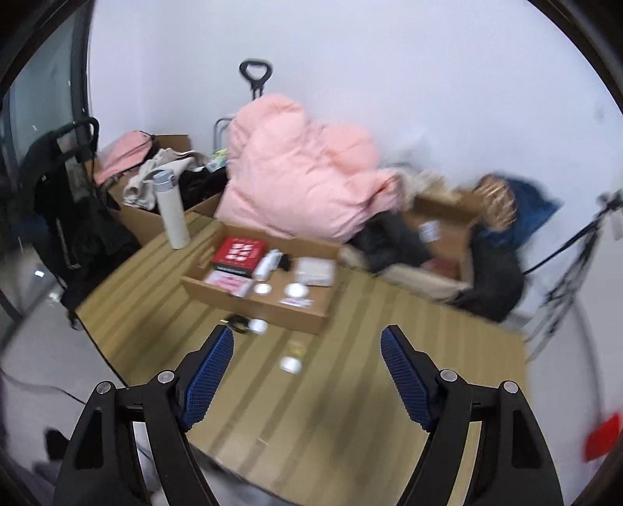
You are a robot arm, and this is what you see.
which one closer to camera, pixel (457, 178) or pixel (403, 317)? Answer in a sentence. That would be pixel (403, 317).
which one closer to camera, pixel (370, 123) or pixel (393, 174)? Answer in a sentence. That would be pixel (393, 174).
which one closer to camera, pixel (196, 299) or pixel (218, 84)? Answer in a sentence. That would be pixel (196, 299).
How far are pixel (249, 322) and pixel (457, 178) from each other? In cm, please. Tell me briefly. Roughly 91.7 centimetres in a straight line.
how far is pixel (393, 174) from pixel (370, 123) in real life
In cm, please. Answer in a sentence. My estimate is 40.4 centimetres.
Measure the straight-line distance from pixel (196, 299) to pixel (218, 84). In cm, please. Tell me briefly. Around 108.6 centimetres, point to point.
